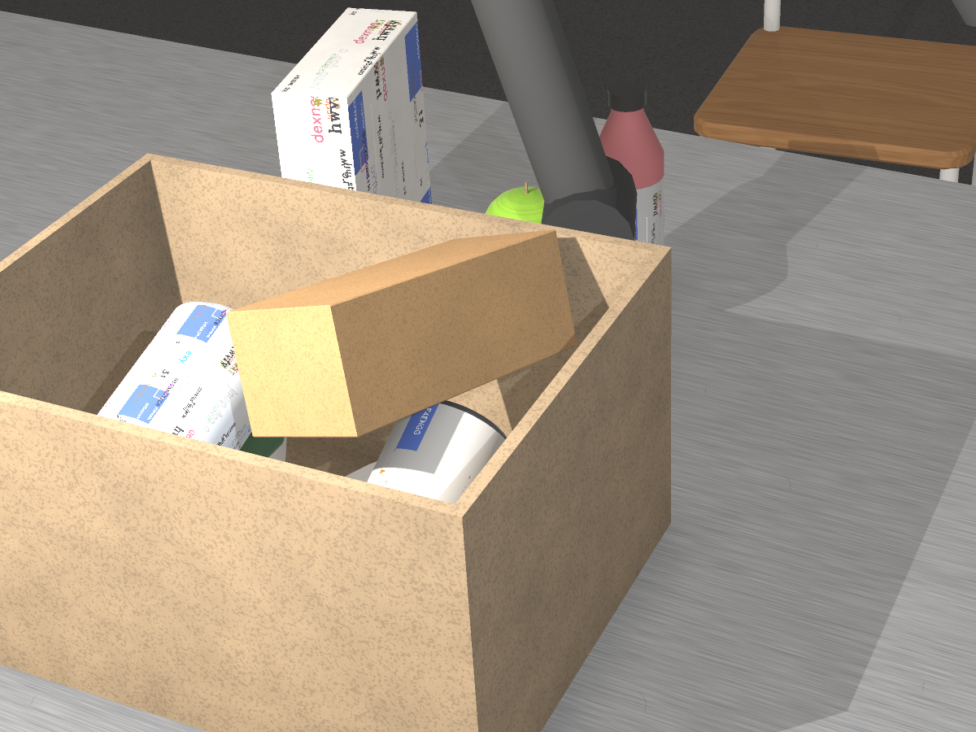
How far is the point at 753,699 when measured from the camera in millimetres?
1124

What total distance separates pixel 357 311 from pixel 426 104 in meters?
0.89

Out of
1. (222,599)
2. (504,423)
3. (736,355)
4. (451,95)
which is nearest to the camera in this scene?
(222,599)

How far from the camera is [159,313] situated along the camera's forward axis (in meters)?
1.35

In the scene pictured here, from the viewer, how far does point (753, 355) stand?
1.45 meters

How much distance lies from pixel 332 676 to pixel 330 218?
351 mm

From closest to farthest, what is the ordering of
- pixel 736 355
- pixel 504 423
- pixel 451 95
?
pixel 504 423
pixel 736 355
pixel 451 95

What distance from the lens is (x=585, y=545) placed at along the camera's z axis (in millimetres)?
1118

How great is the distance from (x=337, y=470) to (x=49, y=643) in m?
0.27

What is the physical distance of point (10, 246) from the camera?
167.1 cm

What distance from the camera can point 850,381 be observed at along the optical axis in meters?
1.41

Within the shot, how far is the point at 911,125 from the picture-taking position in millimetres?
2838

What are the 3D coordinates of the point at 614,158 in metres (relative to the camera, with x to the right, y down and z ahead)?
(0.101, -0.165, 1.453)

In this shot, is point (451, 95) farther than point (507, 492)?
Yes

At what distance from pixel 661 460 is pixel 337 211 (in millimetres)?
278

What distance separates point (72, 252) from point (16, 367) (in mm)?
89

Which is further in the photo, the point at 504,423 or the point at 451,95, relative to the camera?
the point at 451,95

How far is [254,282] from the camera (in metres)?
1.32

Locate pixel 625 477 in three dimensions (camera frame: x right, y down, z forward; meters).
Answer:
(0.087, 0.071, 1.163)

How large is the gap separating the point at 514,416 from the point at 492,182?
496 mm

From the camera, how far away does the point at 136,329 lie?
4.358 feet

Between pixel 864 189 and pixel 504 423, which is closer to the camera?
pixel 504 423

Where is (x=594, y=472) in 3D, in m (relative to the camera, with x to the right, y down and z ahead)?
(0.064, 0.065, 1.107)
